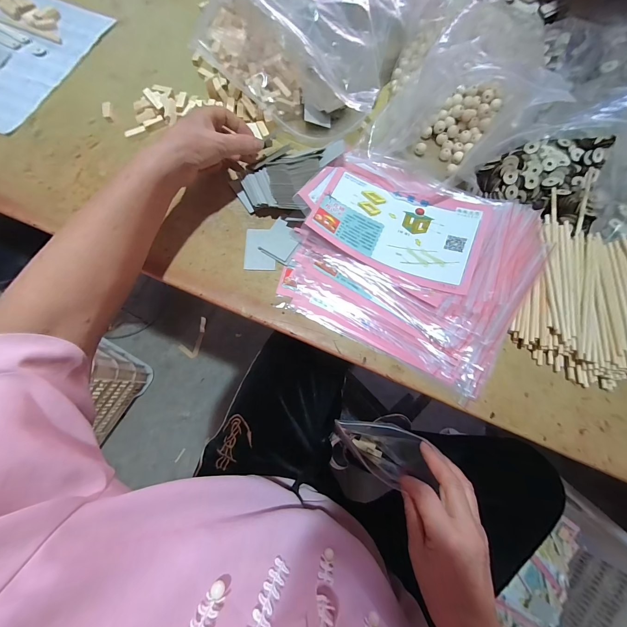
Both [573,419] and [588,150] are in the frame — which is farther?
[588,150]

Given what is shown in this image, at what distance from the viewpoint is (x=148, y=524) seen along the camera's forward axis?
21.6cm

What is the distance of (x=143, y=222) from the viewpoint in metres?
0.30

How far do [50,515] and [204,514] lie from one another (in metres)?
0.13

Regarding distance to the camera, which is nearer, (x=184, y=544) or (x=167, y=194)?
(x=184, y=544)

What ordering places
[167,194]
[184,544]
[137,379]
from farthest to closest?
[137,379] > [167,194] > [184,544]

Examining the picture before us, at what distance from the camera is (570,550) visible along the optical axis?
74.6 cm

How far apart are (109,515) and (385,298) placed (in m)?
0.32

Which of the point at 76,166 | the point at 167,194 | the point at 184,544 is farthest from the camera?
the point at 76,166

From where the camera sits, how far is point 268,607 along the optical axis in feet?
0.72

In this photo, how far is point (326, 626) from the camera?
0.664 feet

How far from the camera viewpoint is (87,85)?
0.45m

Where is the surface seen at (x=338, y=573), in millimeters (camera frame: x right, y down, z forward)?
(24, 255, 280)

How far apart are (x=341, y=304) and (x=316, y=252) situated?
76 millimetres

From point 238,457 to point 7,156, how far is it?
56.0cm

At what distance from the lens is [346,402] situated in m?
0.88

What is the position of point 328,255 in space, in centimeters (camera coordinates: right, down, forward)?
(1.9, -7.6, 36.8)

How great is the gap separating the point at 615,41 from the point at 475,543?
0.65m

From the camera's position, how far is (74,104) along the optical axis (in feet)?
1.45

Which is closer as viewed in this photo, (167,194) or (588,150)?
(167,194)

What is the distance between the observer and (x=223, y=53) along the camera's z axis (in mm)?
441

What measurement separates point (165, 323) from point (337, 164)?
98.4 cm

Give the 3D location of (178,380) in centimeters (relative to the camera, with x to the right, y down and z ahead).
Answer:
(-49.7, 24.6, 105.2)
